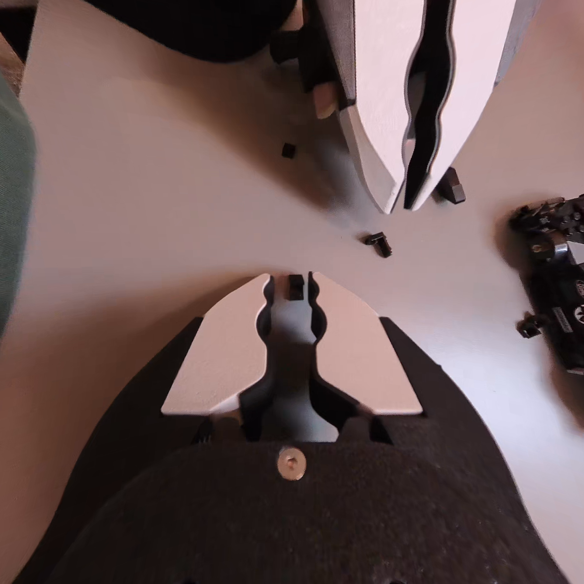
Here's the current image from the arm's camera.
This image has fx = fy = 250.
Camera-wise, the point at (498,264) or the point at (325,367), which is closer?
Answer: The point at (325,367)
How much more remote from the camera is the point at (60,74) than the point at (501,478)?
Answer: 106 millimetres
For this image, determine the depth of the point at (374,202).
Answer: 132 millimetres
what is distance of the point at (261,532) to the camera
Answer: 41 millimetres
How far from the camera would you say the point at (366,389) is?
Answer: 68 millimetres
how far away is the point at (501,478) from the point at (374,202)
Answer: 119 millimetres
